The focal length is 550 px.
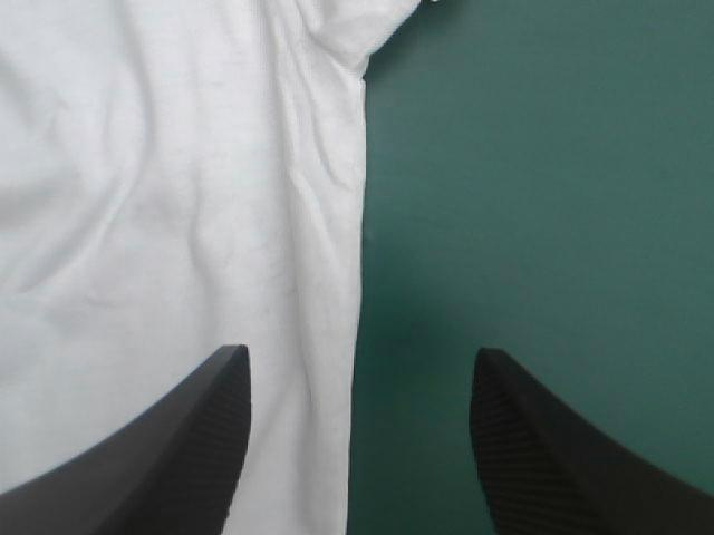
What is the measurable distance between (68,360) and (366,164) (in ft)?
0.44

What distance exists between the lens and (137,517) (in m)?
0.06

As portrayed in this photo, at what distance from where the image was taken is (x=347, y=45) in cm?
19.6

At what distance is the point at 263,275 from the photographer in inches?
8.03

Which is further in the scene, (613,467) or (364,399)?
(364,399)

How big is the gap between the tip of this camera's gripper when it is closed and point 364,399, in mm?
89

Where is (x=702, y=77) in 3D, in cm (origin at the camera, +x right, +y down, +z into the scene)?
(13.2, -6.3, 21.2)

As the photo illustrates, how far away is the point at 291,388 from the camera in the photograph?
20.4cm

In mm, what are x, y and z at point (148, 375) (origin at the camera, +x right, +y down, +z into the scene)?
(-77, 50, 206)

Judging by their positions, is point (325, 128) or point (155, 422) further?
point (325, 128)

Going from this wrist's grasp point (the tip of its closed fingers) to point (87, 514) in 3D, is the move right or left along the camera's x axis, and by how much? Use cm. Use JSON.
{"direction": "left", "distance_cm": 3.1}

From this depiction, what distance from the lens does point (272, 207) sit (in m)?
0.20

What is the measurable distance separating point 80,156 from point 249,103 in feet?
0.22

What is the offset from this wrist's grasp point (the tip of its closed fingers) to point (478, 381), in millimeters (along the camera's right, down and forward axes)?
(24, -3, -7)

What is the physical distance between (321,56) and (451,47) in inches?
2.00

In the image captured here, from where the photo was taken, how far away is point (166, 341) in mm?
206

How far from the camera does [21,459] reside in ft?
0.67

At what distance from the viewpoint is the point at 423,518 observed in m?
0.20

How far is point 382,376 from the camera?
0.21 metres

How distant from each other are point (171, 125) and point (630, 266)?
0.593 ft

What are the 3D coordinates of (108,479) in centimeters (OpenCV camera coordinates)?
(-3.1, 3.0, 7.0)

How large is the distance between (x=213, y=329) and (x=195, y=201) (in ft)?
0.16

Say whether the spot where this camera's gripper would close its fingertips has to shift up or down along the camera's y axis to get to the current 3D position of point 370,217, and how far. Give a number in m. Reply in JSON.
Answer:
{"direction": "up", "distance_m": 0.041}

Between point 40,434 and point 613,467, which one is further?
point 40,434

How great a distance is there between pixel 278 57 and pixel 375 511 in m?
0.17
